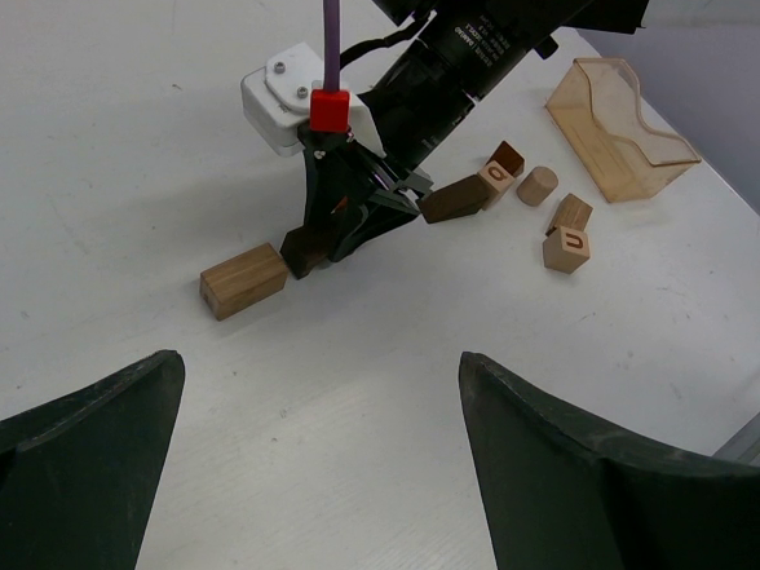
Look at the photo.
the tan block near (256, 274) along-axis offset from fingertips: 7 in
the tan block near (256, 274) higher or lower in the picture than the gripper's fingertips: higher
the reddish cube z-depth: 9 in
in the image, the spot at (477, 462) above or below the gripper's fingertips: below
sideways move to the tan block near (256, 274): 2 in left
